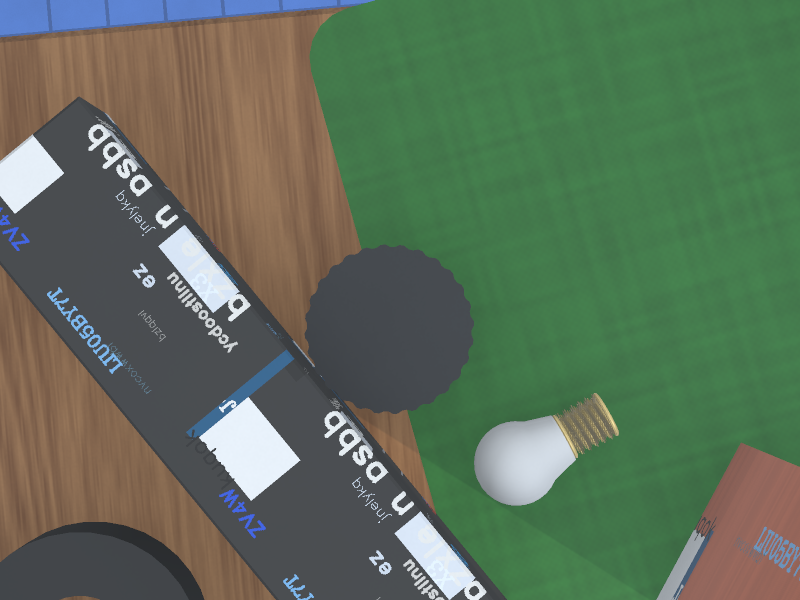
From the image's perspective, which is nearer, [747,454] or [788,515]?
[788,515]

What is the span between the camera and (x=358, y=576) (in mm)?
369

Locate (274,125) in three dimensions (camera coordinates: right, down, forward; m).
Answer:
(-0.036, -0.050, 0.408)

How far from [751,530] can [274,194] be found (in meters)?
0.160

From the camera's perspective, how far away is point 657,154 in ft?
1.339

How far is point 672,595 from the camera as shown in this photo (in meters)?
0.394

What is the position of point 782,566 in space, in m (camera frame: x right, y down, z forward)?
(0.087, 0.060, 0.323)

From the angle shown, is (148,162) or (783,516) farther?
(148,162)

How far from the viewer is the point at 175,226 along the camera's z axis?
1.212ft

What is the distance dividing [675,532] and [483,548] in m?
0.055

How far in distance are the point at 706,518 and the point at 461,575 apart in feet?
0.255

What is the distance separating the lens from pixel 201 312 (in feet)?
1.212

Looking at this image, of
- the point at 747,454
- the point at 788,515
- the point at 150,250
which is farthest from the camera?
the point at 747,454

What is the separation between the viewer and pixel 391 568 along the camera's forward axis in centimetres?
36.9

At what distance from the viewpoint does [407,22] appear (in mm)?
408

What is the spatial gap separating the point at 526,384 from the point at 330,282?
0.214 feet

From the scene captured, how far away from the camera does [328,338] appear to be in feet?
1.276
